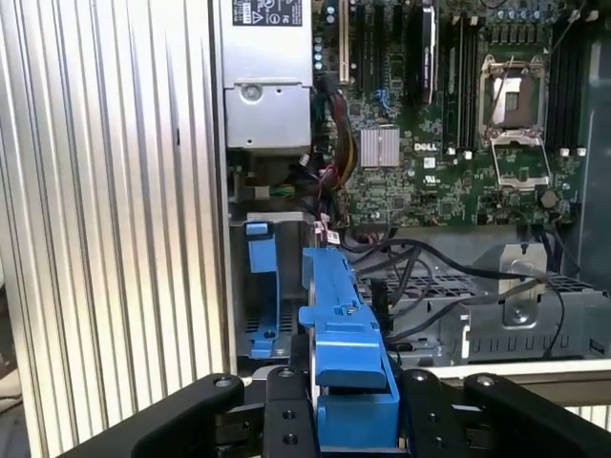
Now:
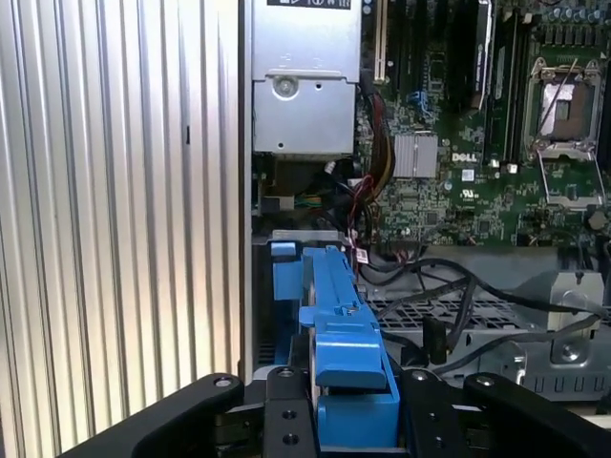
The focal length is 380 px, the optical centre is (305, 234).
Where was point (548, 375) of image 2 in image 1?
[502, 336]
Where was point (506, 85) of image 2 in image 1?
[457, 81]
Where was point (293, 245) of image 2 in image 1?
[265, 225]
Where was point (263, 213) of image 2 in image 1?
[241, 200]
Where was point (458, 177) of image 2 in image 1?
[421, 165]
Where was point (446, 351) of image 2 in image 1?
[387, 304]
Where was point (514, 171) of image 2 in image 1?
[469, 157]
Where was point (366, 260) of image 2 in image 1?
[337, 241]
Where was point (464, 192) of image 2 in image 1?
[427, 178]
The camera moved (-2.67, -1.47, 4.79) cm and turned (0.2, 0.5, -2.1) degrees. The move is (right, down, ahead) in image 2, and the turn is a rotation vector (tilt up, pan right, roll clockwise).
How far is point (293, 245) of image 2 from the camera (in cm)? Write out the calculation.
In image 1: (265, 225)
Lens distortion: small
Without the rotation = (265, 225) rotated by (-0.2, -0.5, 2.1) degrees = (262, 225)
Shift in x = 262 - 293 = -31 px
Pixels from centre = 262 - 305 = -43 px
Depth = (focal length * move right - pixels from centre * move ahead) / shift = (380 * (-2.67) - (-43) * 4.79) / (-31) = (-1014.6 - (-205.97)) / (-31) = -808.63 / (-31) = 26.1 cm
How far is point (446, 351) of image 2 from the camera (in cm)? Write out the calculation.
In image 1: (387, 304)
Lens distortion: small
Without the rotation = (387, 304) rotated by (-0.2, -0.5, 2.1) degrees = (381, 308)
Shift in x = 381 - 446 = -65 px
Pixels from centre = 381 - 305 = 76 px
Depth = (focal length * move right - pixels from centre * move ahead) / shift = (380 * (-2.67) - 76 * 4.79) / (-65) = (-1014.6 - 364.04) / (-65) = -1378.64 / (-65) = 21.2 cm
